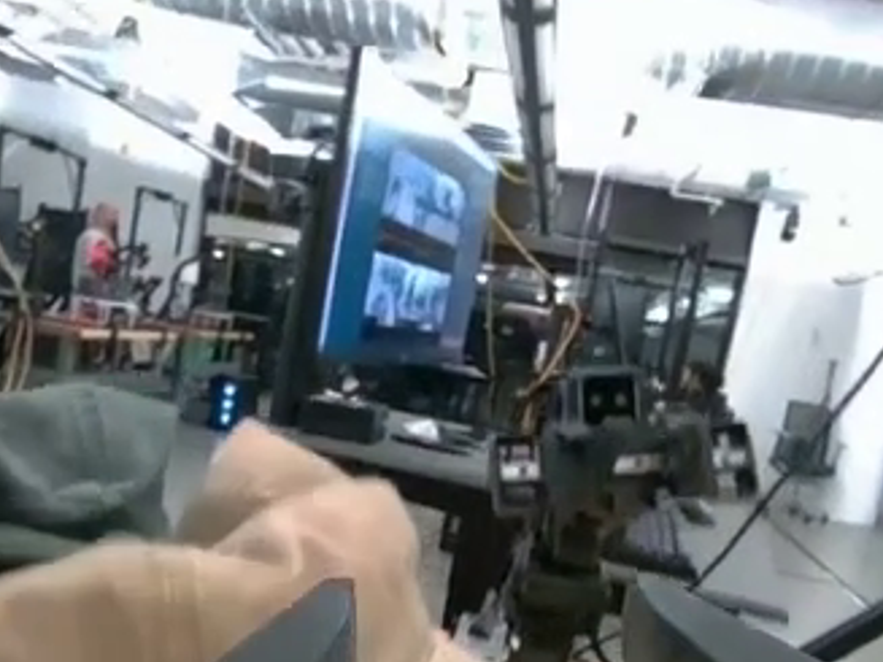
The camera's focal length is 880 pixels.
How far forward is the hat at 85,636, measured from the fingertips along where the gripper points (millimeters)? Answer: 95
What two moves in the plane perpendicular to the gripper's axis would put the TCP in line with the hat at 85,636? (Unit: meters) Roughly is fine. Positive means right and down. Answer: [-0.09, 0.06]
